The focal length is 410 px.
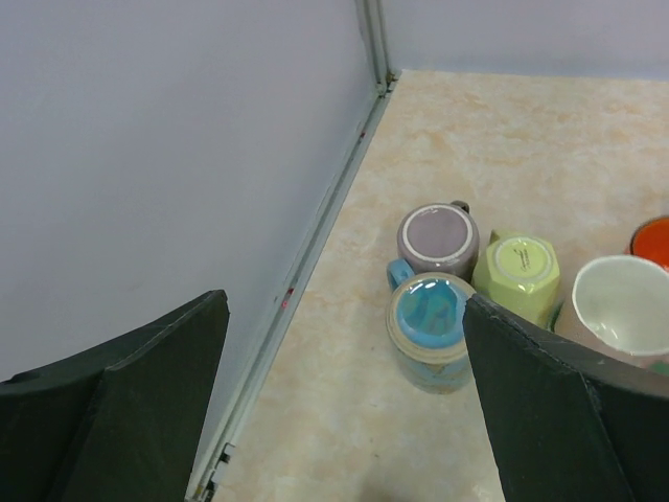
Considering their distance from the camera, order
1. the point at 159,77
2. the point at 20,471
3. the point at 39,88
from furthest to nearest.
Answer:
the point at 159,77
the point at 39,88
the point at 20,471

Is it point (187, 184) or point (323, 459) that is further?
point (323, 459)

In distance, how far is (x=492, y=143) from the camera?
574 millimetres

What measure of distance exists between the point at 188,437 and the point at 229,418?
15.82 inches

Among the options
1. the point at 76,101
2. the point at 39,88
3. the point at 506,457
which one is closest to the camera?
the point at 506,457

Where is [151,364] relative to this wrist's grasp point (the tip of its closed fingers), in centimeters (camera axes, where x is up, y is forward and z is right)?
(-0.7, -5.6, -4.4)

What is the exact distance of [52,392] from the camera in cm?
6.3

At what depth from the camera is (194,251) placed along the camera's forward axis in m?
0.409

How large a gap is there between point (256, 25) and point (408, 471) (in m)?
0.473

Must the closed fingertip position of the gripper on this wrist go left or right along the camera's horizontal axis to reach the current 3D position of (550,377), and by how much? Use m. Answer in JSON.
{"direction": "right", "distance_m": 0.043}

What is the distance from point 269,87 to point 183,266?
22.5cm

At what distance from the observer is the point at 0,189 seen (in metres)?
0.246

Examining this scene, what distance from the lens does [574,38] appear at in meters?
0.576

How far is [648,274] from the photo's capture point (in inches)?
12.79

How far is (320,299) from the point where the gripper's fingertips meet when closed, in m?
0.361

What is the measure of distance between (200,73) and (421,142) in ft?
1.121

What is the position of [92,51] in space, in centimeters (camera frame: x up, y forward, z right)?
(13.8, 27.8, -17.1)

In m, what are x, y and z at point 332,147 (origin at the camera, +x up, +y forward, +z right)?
(0.163, 0.643, -0.011)

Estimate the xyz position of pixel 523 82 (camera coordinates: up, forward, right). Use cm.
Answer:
(26.1, 62.4, 28.2)

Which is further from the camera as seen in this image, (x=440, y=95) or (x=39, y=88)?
(x=440, y=95)

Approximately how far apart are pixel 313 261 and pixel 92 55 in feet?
1.110

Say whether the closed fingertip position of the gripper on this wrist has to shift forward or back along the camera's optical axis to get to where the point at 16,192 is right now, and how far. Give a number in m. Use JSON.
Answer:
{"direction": "forward", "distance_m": 0.104}

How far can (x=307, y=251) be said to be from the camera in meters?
0.586

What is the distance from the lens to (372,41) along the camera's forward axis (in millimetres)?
672

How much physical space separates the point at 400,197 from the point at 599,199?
24.3 centimetres

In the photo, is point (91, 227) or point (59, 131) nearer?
point (59, 131)

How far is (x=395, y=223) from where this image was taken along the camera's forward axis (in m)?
0.541
